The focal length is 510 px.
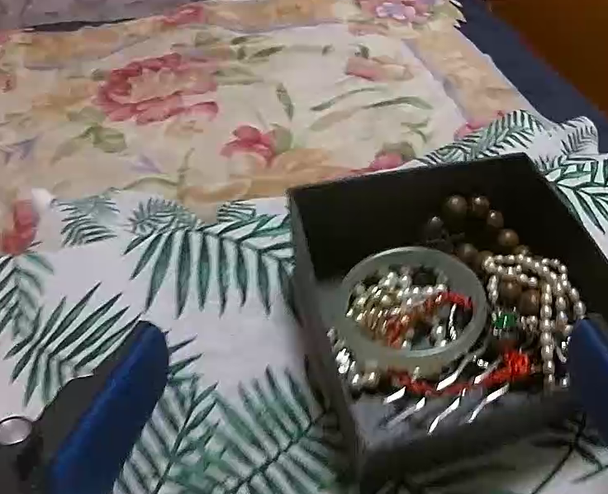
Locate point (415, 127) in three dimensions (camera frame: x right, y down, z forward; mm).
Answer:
(190, -204, 841)

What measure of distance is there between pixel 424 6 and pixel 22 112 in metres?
1.02

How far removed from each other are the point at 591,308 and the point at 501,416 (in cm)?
8.6

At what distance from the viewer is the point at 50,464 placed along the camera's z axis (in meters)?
0.07

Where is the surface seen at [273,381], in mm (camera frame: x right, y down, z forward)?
(-15, 63, 232)

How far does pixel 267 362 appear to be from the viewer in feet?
0.78

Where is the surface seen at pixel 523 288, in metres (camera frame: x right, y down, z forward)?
(0.102, 0.022, 0.224)

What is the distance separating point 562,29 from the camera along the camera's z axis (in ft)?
4.82

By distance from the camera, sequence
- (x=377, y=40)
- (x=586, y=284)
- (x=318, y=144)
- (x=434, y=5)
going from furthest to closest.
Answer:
(x=434, y=5) > (x=377, y=40) > (x=318, y=144) > (x=586, y=284)

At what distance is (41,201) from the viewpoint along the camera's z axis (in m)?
0.59

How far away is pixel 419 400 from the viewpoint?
0.709 feet

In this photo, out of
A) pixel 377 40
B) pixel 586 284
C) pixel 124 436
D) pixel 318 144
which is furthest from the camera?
pixel 377 40

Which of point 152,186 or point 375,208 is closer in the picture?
point 375,208

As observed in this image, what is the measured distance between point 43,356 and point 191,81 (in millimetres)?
841

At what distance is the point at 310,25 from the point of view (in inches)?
44.74

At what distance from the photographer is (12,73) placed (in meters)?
1.01

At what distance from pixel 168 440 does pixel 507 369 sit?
0.15 metres

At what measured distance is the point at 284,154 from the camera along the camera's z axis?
0.80 metres

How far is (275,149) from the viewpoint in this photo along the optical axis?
0.81 metres

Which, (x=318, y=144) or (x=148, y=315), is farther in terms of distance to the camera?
(x=318, y=144)

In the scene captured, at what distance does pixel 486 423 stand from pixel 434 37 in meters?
1.12

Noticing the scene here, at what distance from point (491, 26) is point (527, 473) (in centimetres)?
122.3

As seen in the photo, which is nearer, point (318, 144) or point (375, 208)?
point (375, 208)
